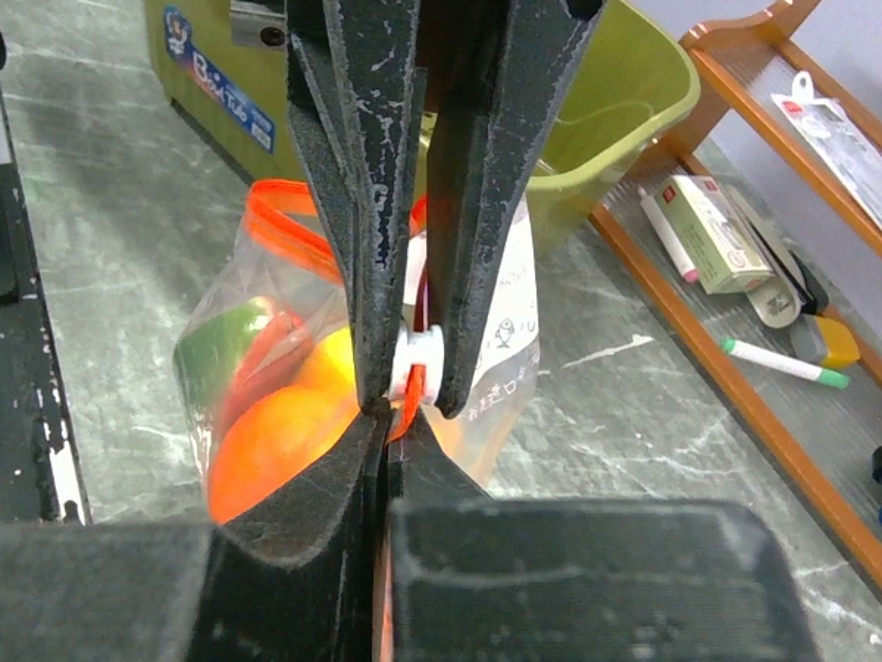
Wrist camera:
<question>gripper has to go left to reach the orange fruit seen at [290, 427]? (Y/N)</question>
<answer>Y</answer>
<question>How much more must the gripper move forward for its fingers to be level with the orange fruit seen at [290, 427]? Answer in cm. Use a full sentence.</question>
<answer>The forward distance from the fingertips along the tool axis to the orange fruit seen at [290, 427] is 2 cm.</answer>
